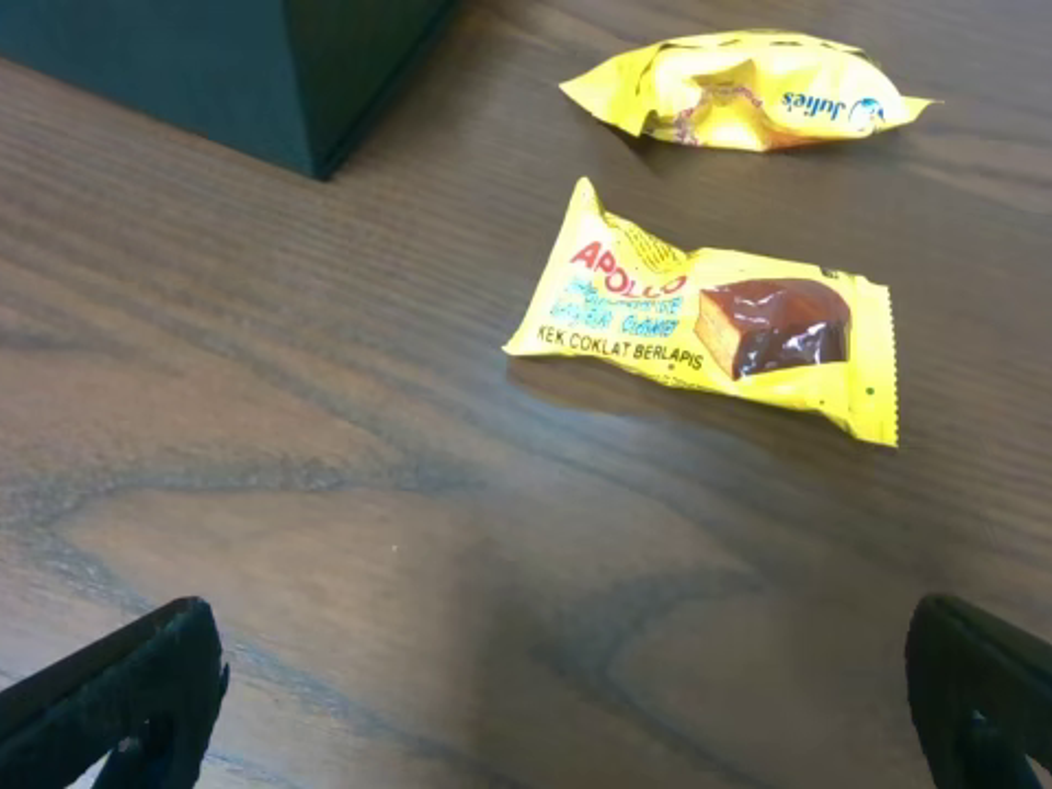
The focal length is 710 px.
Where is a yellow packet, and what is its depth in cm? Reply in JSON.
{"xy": [750, 327], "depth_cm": 19.5}
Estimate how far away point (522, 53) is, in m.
0.272
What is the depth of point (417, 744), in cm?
15.9
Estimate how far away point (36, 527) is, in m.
0.169
